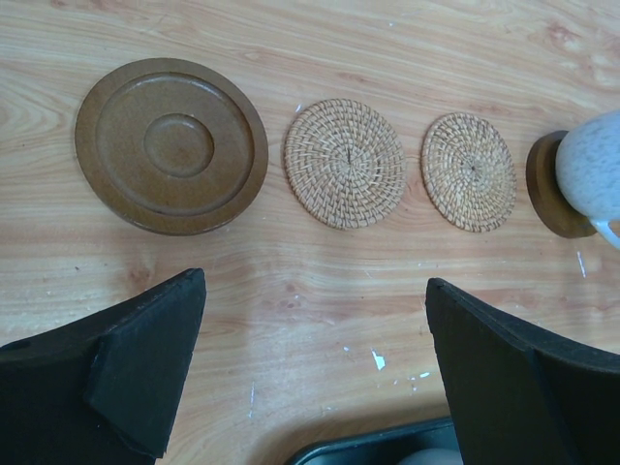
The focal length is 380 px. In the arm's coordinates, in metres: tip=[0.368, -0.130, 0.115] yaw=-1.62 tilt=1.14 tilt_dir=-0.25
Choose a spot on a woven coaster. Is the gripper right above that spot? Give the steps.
Woven coaster: pixel (343, 150)
Spot straight below the gripper: (253, 296)
Offset right in the picture: about 0.058 m
Offset up in the picture: about 0.108 m
Picture right, in the arm's axes = (cos(yaw), sin(yaw)) = (cos(-1.62), sin(-1.62)) = (-0.049, -0.999)
Picture up, in the arm's axes = (-sin(yaw), cos(yaw)) = (0.999, -0.049)
Move = offset right * picture right + offset up * picture up = 0.058 * (-0.049, -0.999) + 0.108 * (0.999, -0.049) = (0.105, -0.063) m
New position = tip + move = (0.368, -0.130) + (0.105, -0.063) = (0.473, -0.193) m
Distance to move = sqrt(0.105^2 + (-0.063)^2) = 0.122 m
Lined up (within 0.02 m)? 0.122 >= 0.02, so no
